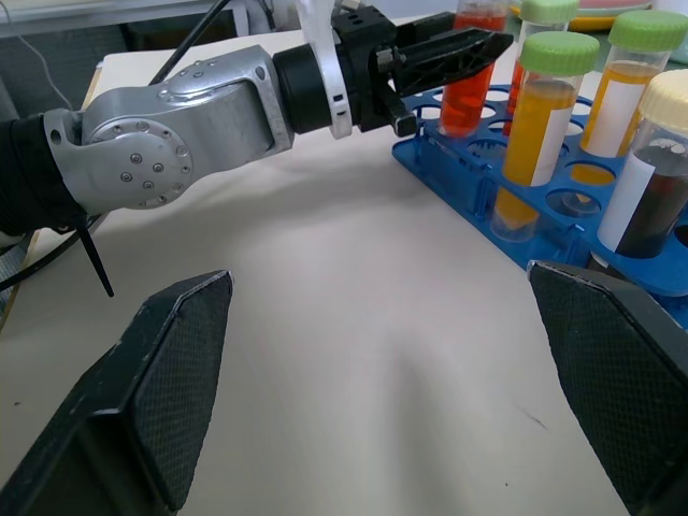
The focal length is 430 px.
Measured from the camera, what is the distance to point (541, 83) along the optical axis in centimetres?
21.6

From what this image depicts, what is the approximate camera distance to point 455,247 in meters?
0.270

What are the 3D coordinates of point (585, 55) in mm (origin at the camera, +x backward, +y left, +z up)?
(-205, -120, 99)

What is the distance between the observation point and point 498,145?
11.21 inches

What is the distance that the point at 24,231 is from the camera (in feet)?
0.748

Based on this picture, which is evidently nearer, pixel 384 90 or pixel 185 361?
pixel 185 361

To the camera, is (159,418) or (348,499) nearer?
(159,418)

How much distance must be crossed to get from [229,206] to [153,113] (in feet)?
0.355

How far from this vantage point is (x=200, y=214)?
30.3 centimetres

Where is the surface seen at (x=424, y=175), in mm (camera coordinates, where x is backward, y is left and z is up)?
(-321, -65, 63)

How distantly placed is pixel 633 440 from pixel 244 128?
0.707ft

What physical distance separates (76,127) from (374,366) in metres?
0.192

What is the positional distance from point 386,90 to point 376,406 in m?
0.168

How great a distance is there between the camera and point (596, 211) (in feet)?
0.761

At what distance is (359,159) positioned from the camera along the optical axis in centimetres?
35.3

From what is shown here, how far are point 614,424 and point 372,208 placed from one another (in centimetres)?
24.2

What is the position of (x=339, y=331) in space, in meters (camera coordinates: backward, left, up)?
(-0.220, -0.001, -0.037)

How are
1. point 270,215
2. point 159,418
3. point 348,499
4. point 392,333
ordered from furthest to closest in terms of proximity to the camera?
point 270,215 > point 392,333 > point 348,499 > point 159,418

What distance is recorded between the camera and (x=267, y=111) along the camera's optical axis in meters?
0.230

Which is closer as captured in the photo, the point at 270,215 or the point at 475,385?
the point at 475,385

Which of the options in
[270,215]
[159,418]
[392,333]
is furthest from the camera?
[270,215]

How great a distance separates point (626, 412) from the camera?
0.221 ft
